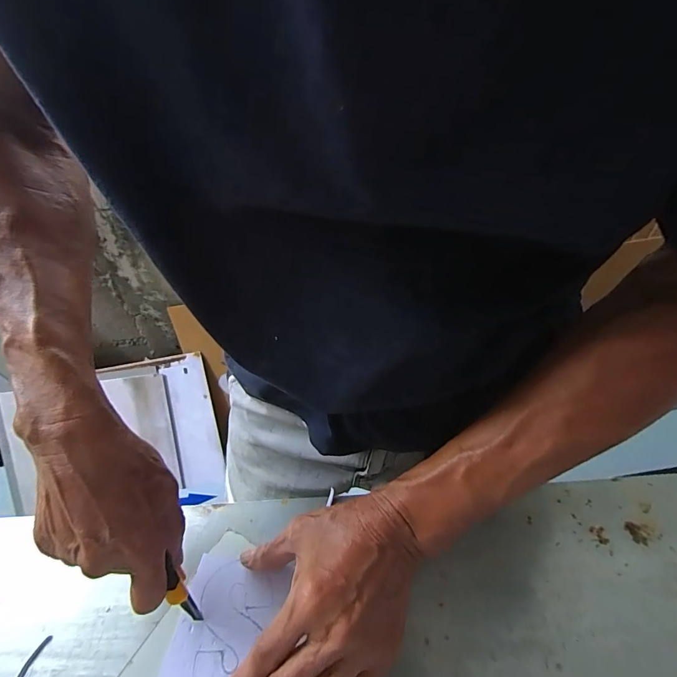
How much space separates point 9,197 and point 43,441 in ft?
0.529

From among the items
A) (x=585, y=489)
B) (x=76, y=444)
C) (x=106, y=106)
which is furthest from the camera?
(x=585, y=489)

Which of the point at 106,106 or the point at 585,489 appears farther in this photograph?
the point at 585,489

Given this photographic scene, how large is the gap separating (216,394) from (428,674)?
926 millimetres

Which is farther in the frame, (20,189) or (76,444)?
(20,189)

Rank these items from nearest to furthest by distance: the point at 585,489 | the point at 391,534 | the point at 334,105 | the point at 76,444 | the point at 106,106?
the point at 334,105, the point at 106,106, the point at 76,444, the point at 391,534, the point at 585,489

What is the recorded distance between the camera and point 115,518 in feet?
0.781

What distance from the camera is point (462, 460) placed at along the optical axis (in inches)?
10.13

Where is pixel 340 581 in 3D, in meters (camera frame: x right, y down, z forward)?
(0.001, 0.150, 0.238)

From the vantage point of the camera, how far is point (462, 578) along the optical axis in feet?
1.007

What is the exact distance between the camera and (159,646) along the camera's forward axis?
284mm

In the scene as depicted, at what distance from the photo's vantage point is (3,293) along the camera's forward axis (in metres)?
0.250

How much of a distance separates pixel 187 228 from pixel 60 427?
142 mm

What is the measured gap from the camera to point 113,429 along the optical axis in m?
0.247

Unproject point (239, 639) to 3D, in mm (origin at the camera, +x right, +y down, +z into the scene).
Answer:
(-72, 220, 279)

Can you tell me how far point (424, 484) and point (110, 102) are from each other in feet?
0.930

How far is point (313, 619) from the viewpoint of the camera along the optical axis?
0.227m

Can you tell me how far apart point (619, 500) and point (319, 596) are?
0.279m

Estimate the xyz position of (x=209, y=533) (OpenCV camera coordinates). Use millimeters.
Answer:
(-113, 172, 339)

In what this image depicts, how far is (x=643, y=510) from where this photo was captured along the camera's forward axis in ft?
1.094

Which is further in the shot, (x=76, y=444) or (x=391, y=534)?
(x=391, y=534)

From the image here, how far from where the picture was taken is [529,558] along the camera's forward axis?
0.313 metres

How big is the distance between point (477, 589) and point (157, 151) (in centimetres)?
36.6
